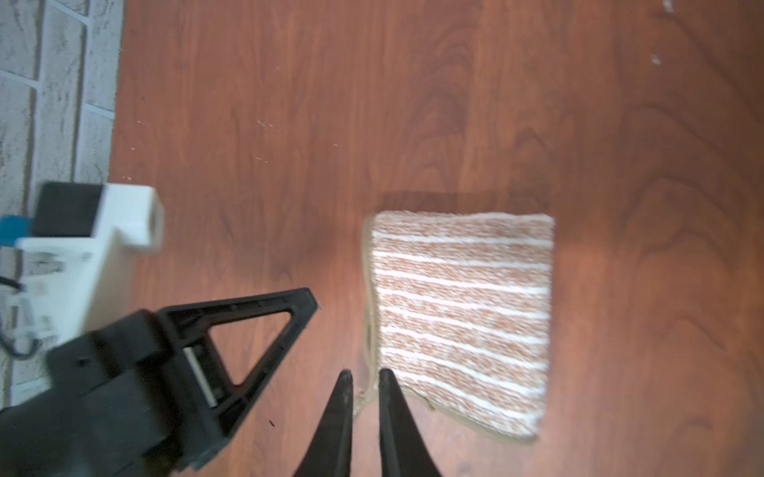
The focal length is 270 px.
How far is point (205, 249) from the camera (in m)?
0.319
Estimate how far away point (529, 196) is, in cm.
18.3
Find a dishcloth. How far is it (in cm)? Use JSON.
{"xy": [457, 274], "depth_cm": 19.0}
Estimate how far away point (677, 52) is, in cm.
15.5
